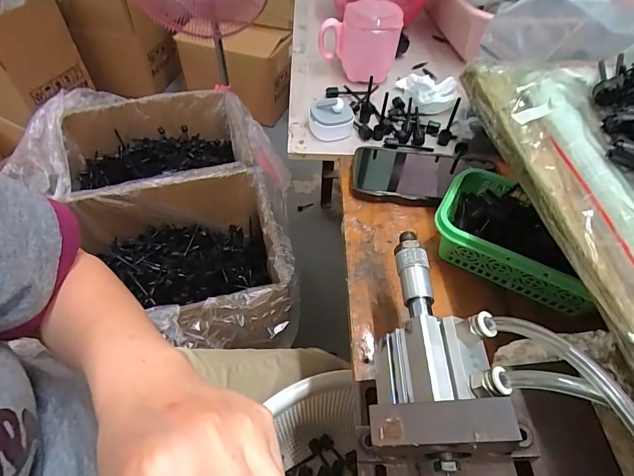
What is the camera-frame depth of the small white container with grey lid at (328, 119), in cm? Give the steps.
Edge pixels: (308, 119), (354, 119)
True size across the line of sight ≈ 5.8 cm
Size in the image = 354 - 308 = 46 px
Focal length ≈ 380 px
Depth = focal length * true size / size in the image = 380 * 5.8 / 46 = 47.9 cm
